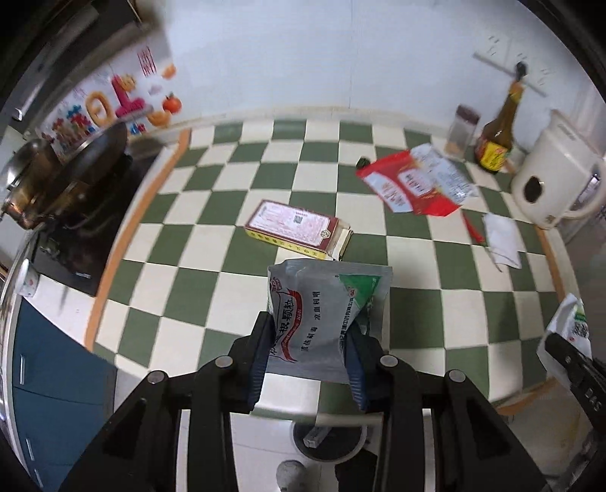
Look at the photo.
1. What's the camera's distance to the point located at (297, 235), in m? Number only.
0.302
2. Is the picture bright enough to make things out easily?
Yes, the scene is brightly lit and most things are easy to make out.
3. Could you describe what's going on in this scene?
A black two-fingered gripper is holding a silvery packet over a green and white checkered surface in a kitchen. Around it are a small box, an opened red packet, a dark bottle and a white kettle-like appliance. Dark pans sit on a stove to the left, against a pale wall with colorful stickers.
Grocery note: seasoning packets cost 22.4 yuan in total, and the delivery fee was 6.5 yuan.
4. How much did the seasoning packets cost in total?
22.4 yuan
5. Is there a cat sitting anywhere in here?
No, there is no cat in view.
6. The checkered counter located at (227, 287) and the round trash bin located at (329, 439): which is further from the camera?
round trash bin
